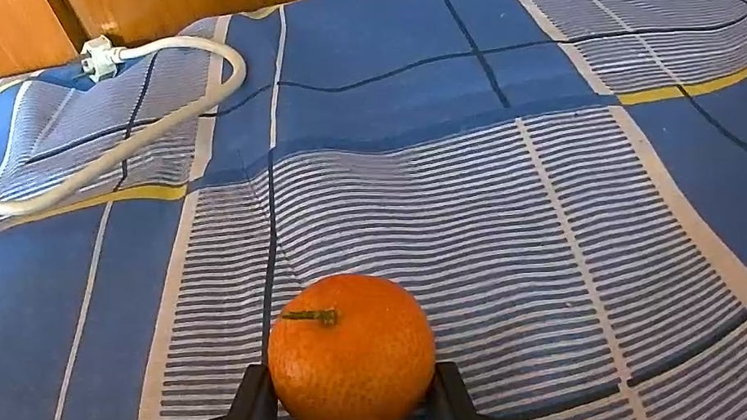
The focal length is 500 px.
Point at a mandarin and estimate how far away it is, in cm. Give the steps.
Pixel: (351, 356)
Endpoints: (282, 407), (421, 307)
Apparent span = sqrt((421 - 282)^2 + (407 - 307)^2) = 171 px
Actual span: about 3.9 cm
Distance = focal length * actual span / apparent span = 500 * 3.9 / 171 = 11.4 cm
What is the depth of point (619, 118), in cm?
16.6
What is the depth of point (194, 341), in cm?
15.2
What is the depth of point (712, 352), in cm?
10.5
